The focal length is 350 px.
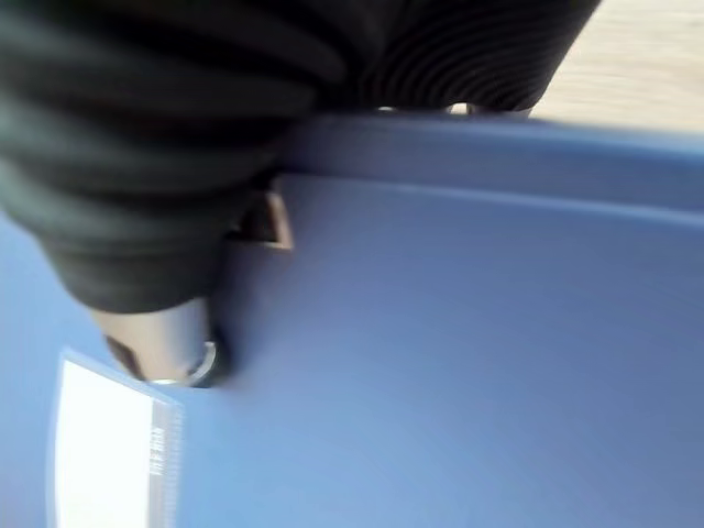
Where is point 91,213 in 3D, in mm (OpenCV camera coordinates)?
(-77, -22, 110)

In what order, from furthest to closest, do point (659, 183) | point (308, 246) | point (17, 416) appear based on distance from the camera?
point (17, 416) > point (308, 246) > point (659, 183)

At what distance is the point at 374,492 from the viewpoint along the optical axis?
0.537 ft

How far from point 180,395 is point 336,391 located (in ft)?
0.319

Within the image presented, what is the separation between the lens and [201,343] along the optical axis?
162 millimetres

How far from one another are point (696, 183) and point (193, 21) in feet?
0.463

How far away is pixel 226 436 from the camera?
0.197 meters

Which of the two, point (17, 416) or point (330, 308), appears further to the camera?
point (17, 416)

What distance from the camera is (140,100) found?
0.062m

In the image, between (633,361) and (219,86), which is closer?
(219,86)

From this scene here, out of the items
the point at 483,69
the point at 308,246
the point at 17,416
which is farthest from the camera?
the point at 17,416

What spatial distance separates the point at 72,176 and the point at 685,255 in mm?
191

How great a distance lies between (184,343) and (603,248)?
6.60 inches

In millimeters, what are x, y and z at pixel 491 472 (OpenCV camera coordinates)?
(65, 79, 145)

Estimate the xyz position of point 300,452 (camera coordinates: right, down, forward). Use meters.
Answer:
(-0.017, 0.084, 0.172)

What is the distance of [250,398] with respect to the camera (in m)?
0.177

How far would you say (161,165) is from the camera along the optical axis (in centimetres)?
8.2

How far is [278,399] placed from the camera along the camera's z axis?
171 millimetres

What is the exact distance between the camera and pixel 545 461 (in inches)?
5.30

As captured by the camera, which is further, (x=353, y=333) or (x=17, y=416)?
(x=17, y=416)

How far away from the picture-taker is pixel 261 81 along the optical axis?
66 millimetres

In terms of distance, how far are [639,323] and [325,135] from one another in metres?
0.122

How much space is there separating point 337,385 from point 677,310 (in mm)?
126
